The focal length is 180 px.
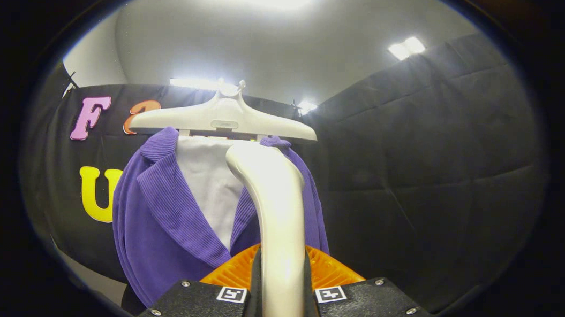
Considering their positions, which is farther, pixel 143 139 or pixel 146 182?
pixel 143 139

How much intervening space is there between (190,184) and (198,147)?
0.221ft

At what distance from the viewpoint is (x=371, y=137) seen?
2.092ft

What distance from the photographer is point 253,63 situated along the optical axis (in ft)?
6.84

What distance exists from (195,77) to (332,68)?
2.07 metres

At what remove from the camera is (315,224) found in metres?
0.27

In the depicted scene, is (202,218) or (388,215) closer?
(202,218)

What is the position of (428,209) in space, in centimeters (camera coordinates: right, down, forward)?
(44.3, 16.6, 37.0)

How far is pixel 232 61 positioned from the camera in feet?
6.52

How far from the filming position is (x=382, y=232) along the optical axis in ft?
1.63

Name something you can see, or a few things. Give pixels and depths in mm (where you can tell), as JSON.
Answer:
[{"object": "wide cream hanger", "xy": [223, 119]}, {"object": "garment steamer", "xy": [274, 199]}, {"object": "purple ribbed jacket", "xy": [158, 225], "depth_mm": 179}, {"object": "white inner shirt", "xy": [207, 182], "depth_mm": 241}]

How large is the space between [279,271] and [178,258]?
0.18m

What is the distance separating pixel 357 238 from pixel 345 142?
478mm

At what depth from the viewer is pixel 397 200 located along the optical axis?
482 mm

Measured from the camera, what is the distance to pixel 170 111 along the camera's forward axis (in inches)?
10.31

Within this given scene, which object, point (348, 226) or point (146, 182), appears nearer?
point (146, 182)

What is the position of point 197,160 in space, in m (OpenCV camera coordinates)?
(-0.128, 0.001, 0.245)

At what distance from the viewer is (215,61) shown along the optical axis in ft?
6.30
